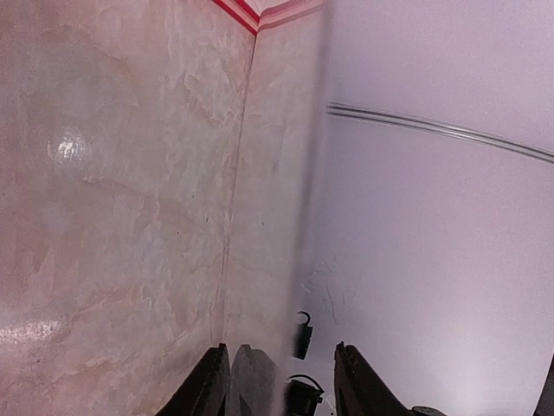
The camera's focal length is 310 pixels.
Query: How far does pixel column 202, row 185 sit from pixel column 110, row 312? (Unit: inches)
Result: About 5.1 in.
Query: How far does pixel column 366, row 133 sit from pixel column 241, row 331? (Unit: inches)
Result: About 29.0 in.
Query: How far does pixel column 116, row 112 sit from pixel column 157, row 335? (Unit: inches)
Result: About 6.6 in.
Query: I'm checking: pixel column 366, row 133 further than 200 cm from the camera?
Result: no
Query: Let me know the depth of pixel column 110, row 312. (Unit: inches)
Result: Maybe 6.3 in.
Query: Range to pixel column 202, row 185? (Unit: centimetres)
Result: Its depth is about 25.1 cm.
